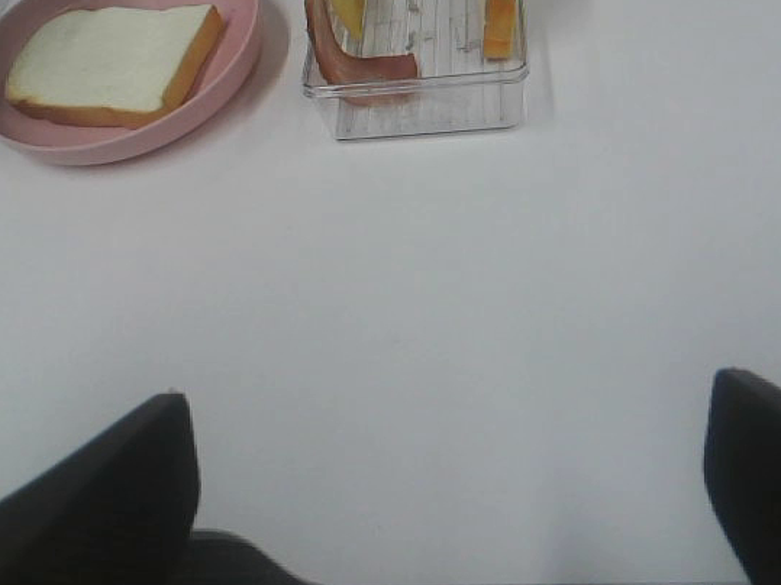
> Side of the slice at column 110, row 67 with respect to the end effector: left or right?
left
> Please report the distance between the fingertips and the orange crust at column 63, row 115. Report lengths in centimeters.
about 44.9 cm
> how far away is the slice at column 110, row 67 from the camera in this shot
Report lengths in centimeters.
about 48.4 cm
